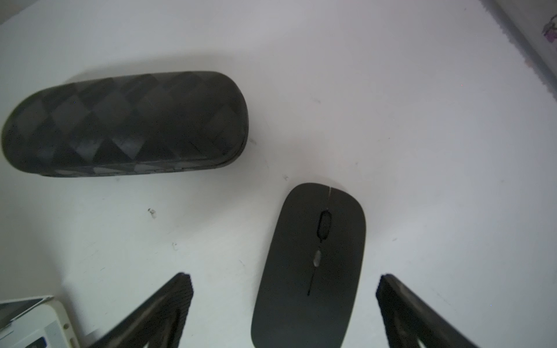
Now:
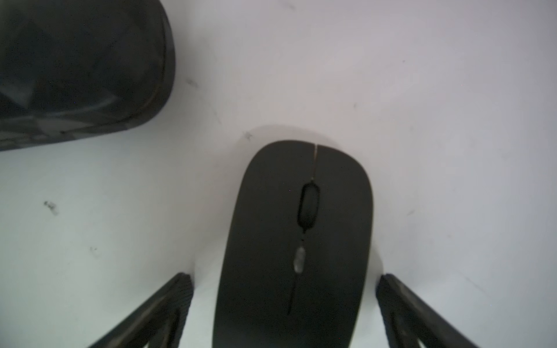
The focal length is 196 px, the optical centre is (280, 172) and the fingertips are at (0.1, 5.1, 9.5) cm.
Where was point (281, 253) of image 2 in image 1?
[305, 254]
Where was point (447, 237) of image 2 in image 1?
[420, 260]
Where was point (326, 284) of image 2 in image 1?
[332, 278]
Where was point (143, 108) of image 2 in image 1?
[230, 158]
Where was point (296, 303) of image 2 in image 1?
[312, 289]
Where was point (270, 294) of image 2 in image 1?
[295, 281]
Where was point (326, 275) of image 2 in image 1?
[333, 272]
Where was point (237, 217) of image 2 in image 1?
[278, 228]
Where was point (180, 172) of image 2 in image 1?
[240, 198]
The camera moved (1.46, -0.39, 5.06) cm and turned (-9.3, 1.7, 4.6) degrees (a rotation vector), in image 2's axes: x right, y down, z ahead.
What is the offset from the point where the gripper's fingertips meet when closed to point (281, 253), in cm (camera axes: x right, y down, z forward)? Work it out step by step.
In image 1: (305, 254)
Lens distortion: small, but non-square pixels can throw off triangulation
Estimated depth ≈ 7.8 cm
Right of the camera ≈ 0.1 cm
Down from the camera ≈ 3.0 cm
From the fingertips = (right, down, depth) - fingertips = (0.1, 3.0, 7.8) - (0.1, 5.1, 9.5) = (0.0, -2.1, -1.7) cm
Between the fingers? no
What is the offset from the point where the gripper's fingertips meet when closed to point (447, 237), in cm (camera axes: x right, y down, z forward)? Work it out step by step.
In image 1: (420, 260)
Lens distortion: small
Corrected for the turn = (420, 260) rotated by (9.3, -1.7, -4.6) degrees = (409, 213)
Shift in x = 409 - 447 = -38 px
Pixels from centre = 409 - 280 = 129 px
Depth = (focal length · move right - pixels from centre · move ahead) / shift = (196 · 1.46 - 129 · 5.06) / (-38) = (286.16 - 652.74) / (-38) = -366.58 / (-38) = 9.6 cm
Right of the camera ≈ 8.2 cm
Down from the camera ≈ 3.0 cm
From the fingertips = (right, down, depth) - fingertips = (8.2, 3.0, 9.6) - (0.1, 5.1, 9.5) = (8.1, -2.1, 0.1) cm
Between the fingers? no
